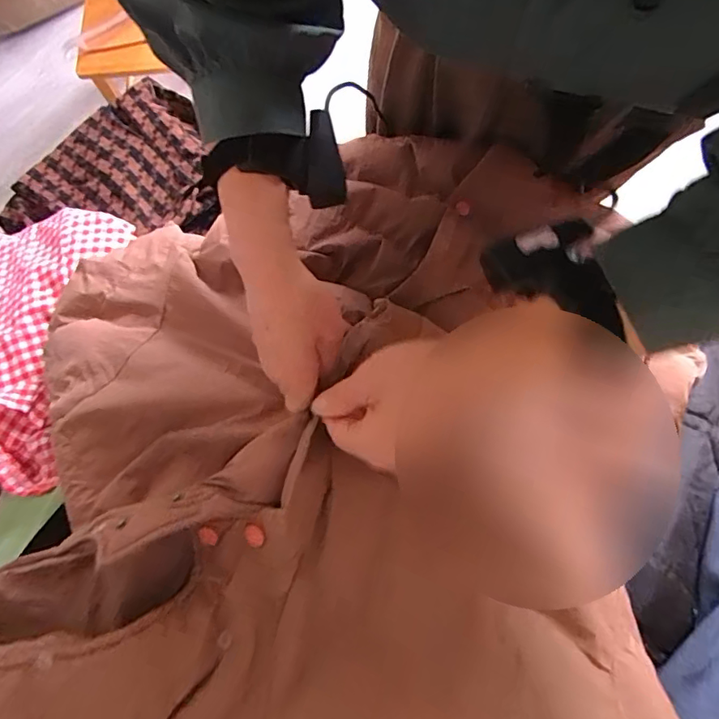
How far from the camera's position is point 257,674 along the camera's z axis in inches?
14.69

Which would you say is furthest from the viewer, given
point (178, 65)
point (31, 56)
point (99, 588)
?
point (31, 56)

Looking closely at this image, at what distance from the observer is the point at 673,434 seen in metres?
0.499

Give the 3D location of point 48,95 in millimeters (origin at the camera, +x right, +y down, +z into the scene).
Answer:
(-901, -762, 1319)

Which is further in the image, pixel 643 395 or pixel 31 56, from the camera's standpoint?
pixel 31 56

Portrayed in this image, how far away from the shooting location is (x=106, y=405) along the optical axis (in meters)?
0.467

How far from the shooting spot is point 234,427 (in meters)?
0.439

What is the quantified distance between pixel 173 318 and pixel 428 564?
1.033ft

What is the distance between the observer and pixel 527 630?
1.253 ft

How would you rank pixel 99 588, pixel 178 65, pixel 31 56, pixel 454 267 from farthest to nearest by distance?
pixel 31 56
pixel 454 267
pixel 99 588
pixel 178 65

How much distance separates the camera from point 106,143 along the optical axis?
0.779 metres

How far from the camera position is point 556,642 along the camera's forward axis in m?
0.387

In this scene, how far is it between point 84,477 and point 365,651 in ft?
0.901

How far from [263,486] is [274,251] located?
174 millimetres

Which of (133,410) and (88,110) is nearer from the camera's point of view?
(133,410)

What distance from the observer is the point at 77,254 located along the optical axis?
0.644 m

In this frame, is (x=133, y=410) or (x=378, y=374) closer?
(x=378, y=374)

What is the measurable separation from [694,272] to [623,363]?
0.206 metres

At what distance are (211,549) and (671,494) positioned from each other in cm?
40.1

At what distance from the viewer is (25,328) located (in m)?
0.623

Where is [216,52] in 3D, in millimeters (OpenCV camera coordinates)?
(-94, -201, 302)

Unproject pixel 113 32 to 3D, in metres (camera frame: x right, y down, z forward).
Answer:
(-0.545, -0.723, 1.003)

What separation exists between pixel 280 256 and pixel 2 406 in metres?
0.462
